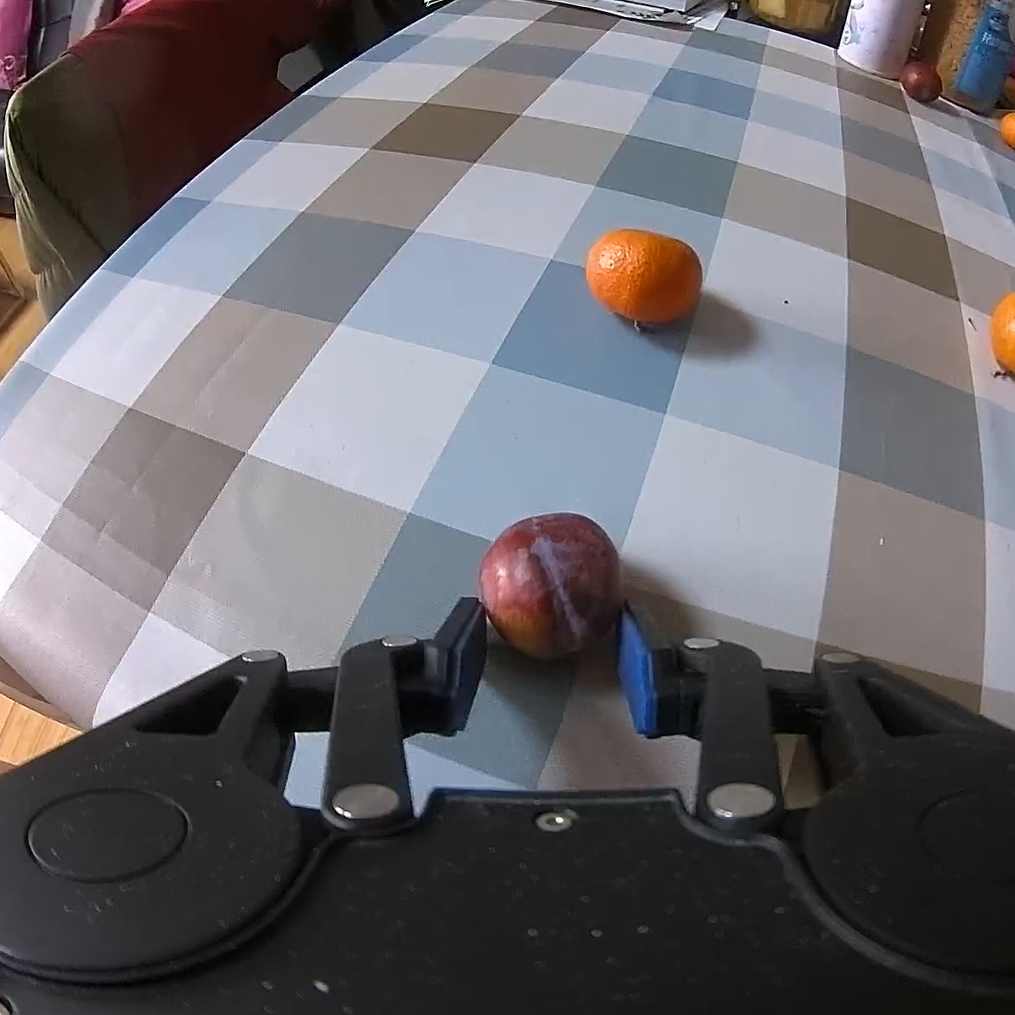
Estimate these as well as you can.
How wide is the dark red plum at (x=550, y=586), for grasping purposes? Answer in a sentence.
A gripper closing on the dark red plum at (x=550, y=586) needs an opening of about 3.4 cm.

